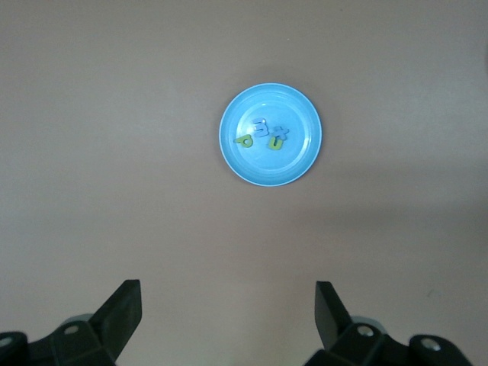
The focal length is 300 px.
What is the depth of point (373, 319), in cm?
63.8
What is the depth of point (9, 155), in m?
0.650
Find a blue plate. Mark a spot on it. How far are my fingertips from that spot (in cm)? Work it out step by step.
Where the fingertips would meet: pixel (227, 298), depth: about 16.4 cm
Blue plate: pixel (297, 163), depth: about 59.2 cm
Forward = object depth - fingertip depth = 59.2 - 16.4 = 42.8 cm
Right of the fingertips: about 11.3 cm
Down from the fingertips: about -10.8 cm
Distance = sqrt(forward^2 + right^2 + down^2) = sqrt(42.8^2 + 11.3^2 + (-10.8)^2) = 45.6 cm
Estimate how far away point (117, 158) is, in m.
0.633
